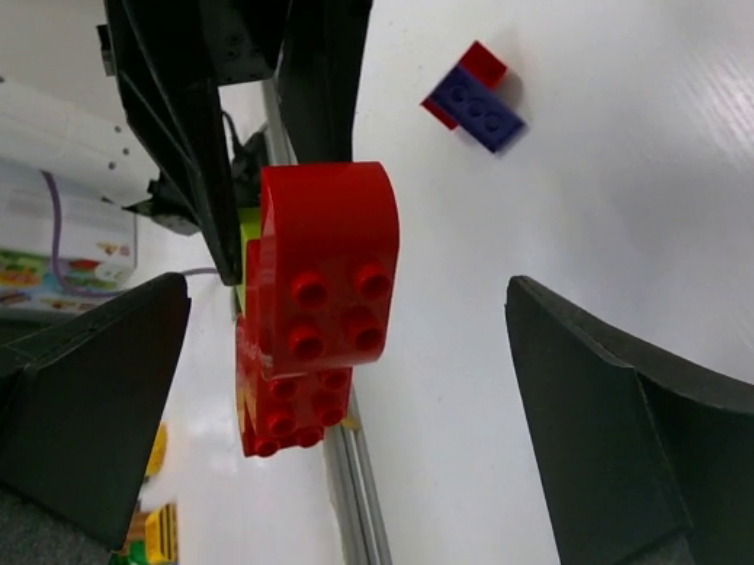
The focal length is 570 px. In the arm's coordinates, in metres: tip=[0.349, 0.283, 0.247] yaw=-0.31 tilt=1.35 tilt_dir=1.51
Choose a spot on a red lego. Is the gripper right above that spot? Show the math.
Red lego: at (330, 222)
Going straight down, the gripper lands at: (344, 285)
Error right in the picture ≈ 0.011 m (measured in the arm's xy plane; from this camera angle, the point appears left of the landing spot)
Error up in the picture ≈ 0.011 m
Picture right, in the arm's axes = (cos(yaw), sin(yaw)) = (cos(-0.31), sin(-0.31)) = (0.952, -0.305)
Picture up, in the arm's axes = (-sin(yaw), cos(yaw)) = (0.305, 0.952)
Move = error right * picture right + error up * picture up = 0.011 * (0.952, -0.305) + 0.011 * (0.305, 0.952) = (0.014, 0.007) m
New position = tip + move = (0.349, 0.283) + (0.014, 0.007) = (0.363, 0.290) m
Length of the move = sqrt(0.014^2 + 0.007^2) = 0.016 m
Lined up (within 0.02 m)? 0.016 < 0.02, so yes
